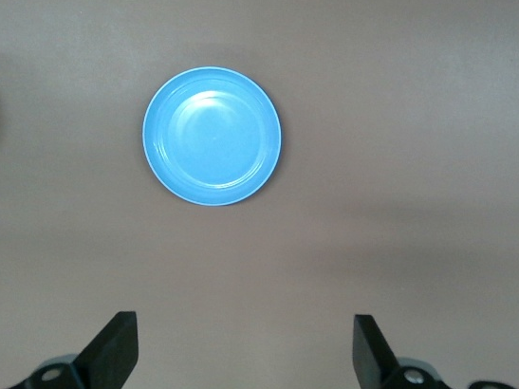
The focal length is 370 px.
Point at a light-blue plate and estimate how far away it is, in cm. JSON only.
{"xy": [212, 128], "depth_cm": 54.0}
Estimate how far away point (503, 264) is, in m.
0.59
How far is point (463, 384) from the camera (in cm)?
63.1
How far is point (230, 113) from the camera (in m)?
0.54
